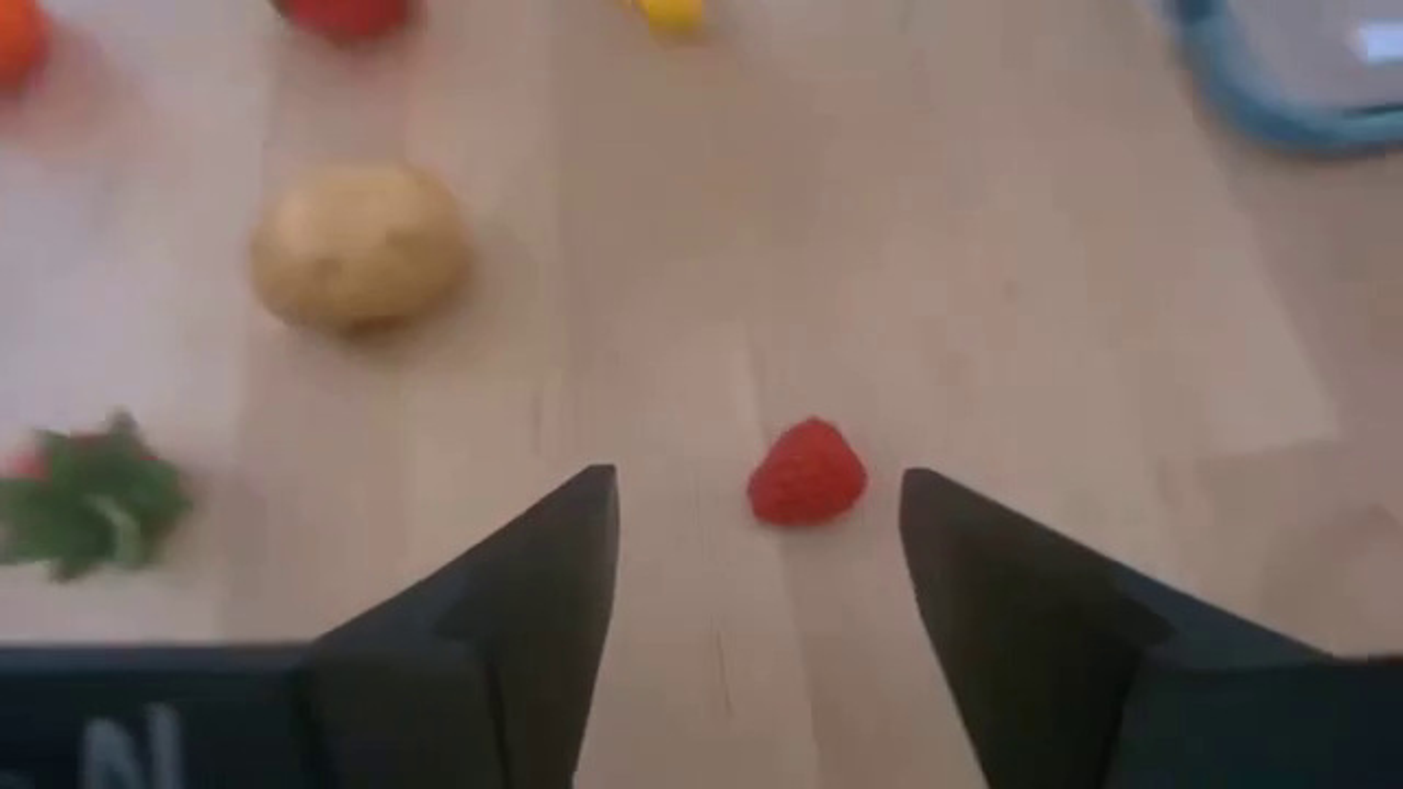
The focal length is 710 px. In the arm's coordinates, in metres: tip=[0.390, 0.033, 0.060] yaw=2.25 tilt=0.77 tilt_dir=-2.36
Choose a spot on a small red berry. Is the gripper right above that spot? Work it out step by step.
Small red berry: at (810, 474)
Where the gripper would land: (769, 578)
Gap right in the picture ≈ 0.010 m
Gap up in the picture ≈ 0.020 m
Picture right, in the arm's axes = (cos(yaw), sin(yaw)) = (cos(2.25), sin(2.25)) = (-0.628, 0.778)
Picture up, in the arm's axes = (-sin(yaw), cos(yaw)) = (-0.778, -0.628)
Move = gap right * picture right + gap up * picture up = 0.010 * (-0.628, 0.778) + 0.020 * (-0.778, -0.628) = (-0.022, -0.005) m
Target = tip + move = (0.390, 0.033) + (-0.022, -0.005) = (0.368, 0.028) m
Length of the move = sqrt((-0.022)^2 + (-0.005)^2) = 0.023 m
Lined up (within 0.02 m)? 0.023 >= 0.02, so no
